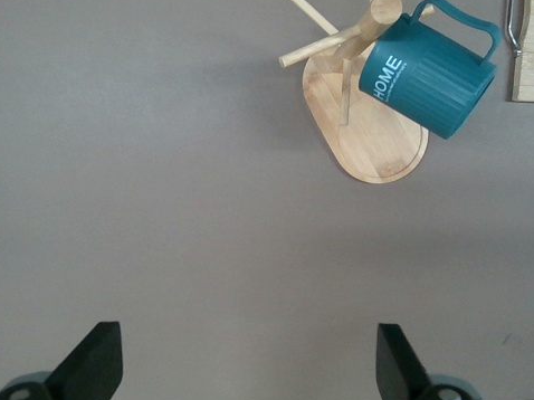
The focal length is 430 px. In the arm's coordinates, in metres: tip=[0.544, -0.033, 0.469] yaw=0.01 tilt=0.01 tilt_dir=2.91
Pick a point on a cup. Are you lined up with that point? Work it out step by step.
Cup: pixel (429, 81)
Going straight down, the gripper lands at: (273, 200)
Error right in the picture ≈ 0.141 m
Error up in the picture ≈ 0.132 m
Picture right, in the arm's axes = (cos(yaw), sin(yaw)) = (cos(0.01), sin(0.01)) = (1.000, 0.010)
Picture up, in the arm's axes = (-sin(yaw), cos(yaw)) = (-0.010, 1.000)
Move = error right · picture right + error up · picture up = 0.141 · (1.000, 0.010) + 0.132 · (-0.010, 1.000) = (0.140, 0.133) m
Target = tip + move = (0.544, -0.033) + (0.140, 0.133) = (0.684, 0.100) m
Length of the move = √(0.140² + 0.133²) = 0.193 m
Lined up (within 0.02 m)? 0.193 ≥ 0.02, so no
